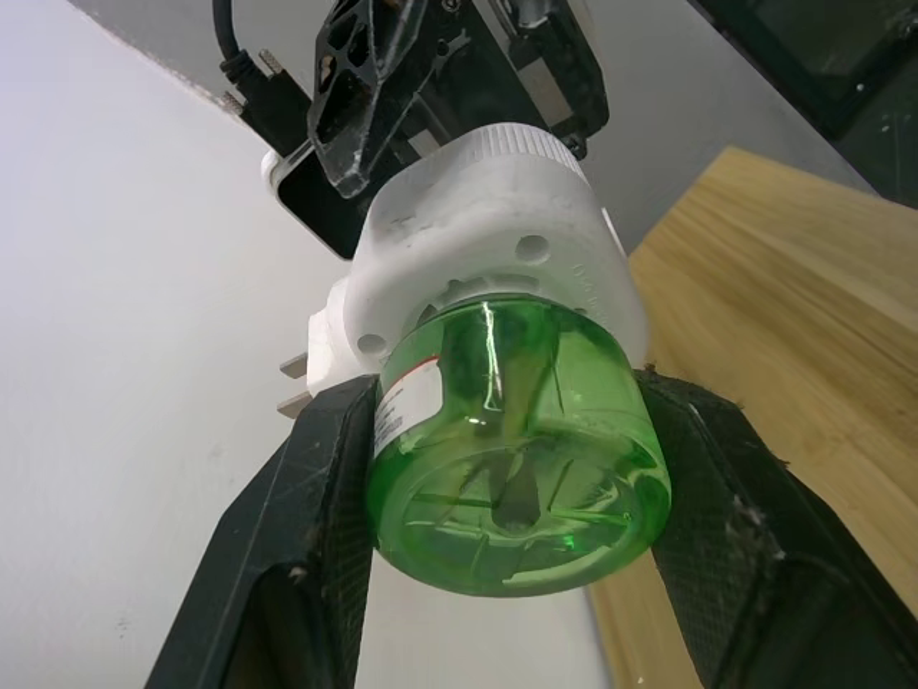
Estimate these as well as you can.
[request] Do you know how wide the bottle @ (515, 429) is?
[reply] Around 0.037 m, I'd say.
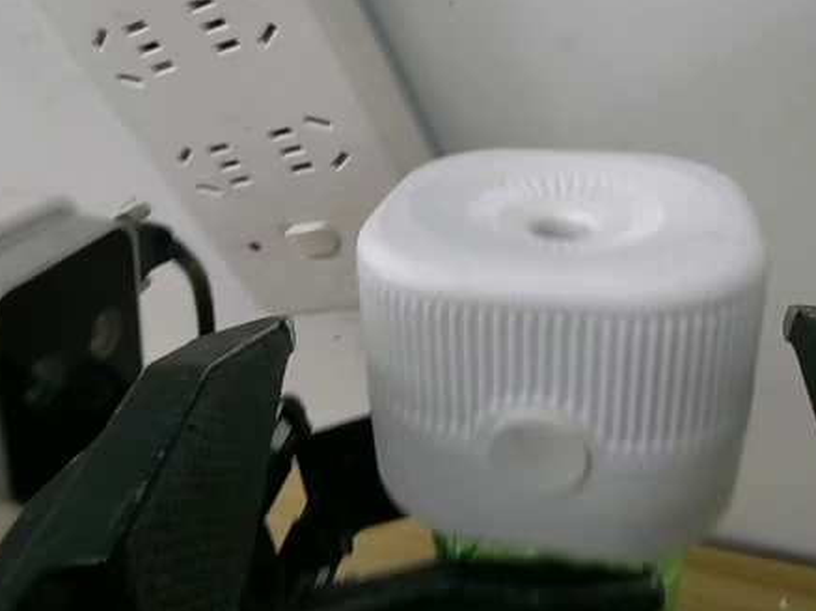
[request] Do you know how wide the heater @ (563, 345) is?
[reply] Around 0.053 m, I'd say.
